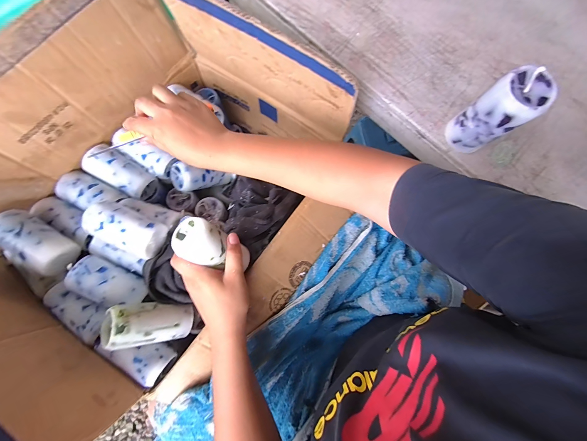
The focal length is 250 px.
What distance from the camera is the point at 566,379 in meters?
0.14

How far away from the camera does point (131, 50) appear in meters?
0.37

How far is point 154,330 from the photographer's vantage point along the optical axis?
1.058 ft

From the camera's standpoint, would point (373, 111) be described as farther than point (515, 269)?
Yes

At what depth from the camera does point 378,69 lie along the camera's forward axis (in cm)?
33.7

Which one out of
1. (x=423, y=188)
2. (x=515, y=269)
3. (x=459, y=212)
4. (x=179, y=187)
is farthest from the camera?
(x=179, y=187)

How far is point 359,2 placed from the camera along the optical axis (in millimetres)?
348

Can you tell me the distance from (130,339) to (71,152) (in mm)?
289

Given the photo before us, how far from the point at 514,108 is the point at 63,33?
0.50m

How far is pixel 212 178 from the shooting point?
1.474 feet

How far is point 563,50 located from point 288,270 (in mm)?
480

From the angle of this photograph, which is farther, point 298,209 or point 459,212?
point 298,209

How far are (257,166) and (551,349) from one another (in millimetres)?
294

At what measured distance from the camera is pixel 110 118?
39.2 centimetres

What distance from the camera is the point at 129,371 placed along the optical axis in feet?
1.07

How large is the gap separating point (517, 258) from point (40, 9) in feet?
1.72

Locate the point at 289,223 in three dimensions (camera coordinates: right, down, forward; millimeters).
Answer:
(-6, 4, 377)

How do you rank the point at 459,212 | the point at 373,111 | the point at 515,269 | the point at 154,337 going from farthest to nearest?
the point at 373,111, the point at 154,337, the point at 459,212, the point at 515,269

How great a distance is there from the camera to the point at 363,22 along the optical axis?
0.35 meters

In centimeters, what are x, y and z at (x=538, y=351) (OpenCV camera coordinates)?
(14.9, 8.0, 15.5)

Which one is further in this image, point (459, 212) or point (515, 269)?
point (459, 212)

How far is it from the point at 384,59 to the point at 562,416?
37.8 cm

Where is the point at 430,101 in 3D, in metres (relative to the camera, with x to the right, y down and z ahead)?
(0.179, -0.155, 0.332)
